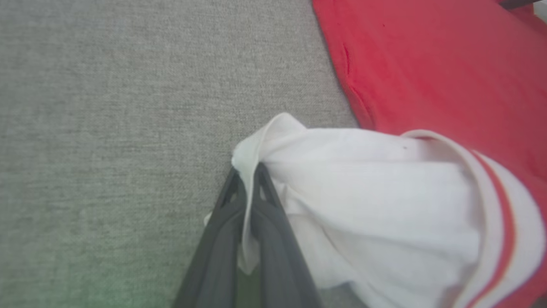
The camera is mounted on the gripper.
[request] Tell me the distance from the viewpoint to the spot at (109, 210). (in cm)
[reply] approximately 8.4 cm
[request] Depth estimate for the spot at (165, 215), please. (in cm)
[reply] approximately 8.9 cm
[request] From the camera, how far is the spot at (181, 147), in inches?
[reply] approximately 3.9 in
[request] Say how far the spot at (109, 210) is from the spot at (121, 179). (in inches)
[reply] approximately 0.5 in
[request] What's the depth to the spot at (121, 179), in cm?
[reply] approximately 8.9 cm
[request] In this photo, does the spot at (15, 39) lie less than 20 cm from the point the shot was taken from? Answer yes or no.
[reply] yes
